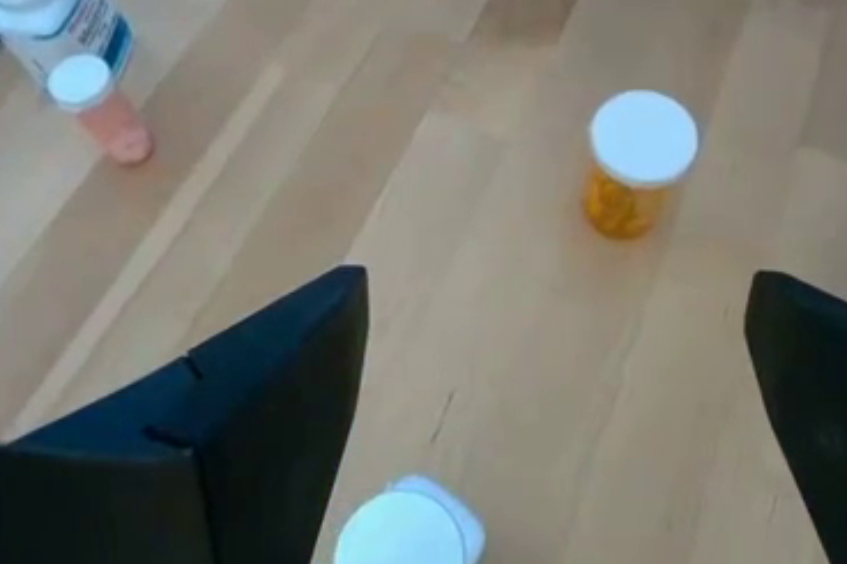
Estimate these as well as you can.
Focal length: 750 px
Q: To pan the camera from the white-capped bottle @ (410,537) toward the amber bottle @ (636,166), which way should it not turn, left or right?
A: left
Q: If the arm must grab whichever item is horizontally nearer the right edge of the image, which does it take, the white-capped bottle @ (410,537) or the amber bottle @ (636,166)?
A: the amber bottle
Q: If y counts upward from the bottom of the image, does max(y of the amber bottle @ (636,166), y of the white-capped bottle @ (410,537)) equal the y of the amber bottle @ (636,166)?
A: yes
